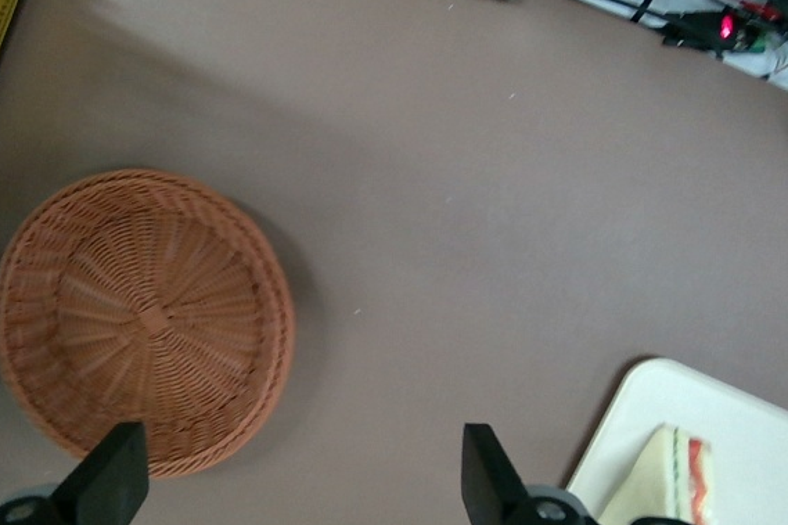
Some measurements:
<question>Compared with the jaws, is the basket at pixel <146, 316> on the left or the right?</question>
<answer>Left.</answer>
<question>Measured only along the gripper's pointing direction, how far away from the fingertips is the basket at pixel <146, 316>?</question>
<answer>Roughly 14.5 inches.</answer>
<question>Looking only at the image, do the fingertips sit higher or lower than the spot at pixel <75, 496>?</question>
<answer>Higher.</answer>
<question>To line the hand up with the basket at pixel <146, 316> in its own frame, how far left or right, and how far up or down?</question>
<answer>Left by 7.4 inches and down by 2.6 inches.</answer>
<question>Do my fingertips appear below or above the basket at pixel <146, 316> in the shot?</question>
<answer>Below.</answer>
